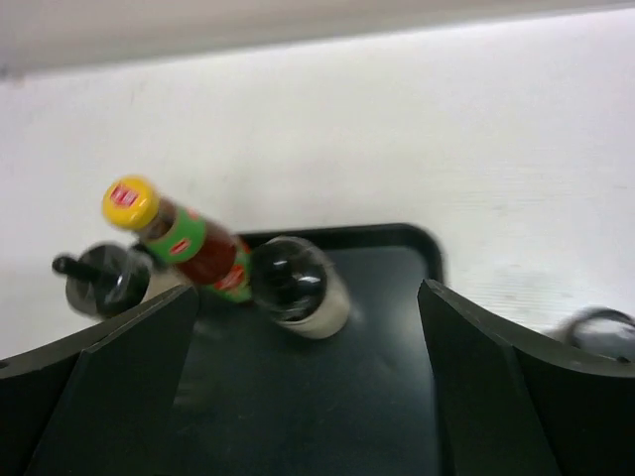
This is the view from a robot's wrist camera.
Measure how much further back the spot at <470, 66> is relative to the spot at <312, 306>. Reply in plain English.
Estimated 0.162 m.

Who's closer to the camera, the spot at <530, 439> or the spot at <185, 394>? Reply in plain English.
the spot at <530, 439>

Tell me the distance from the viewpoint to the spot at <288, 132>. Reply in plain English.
The depth is 0.453 m.

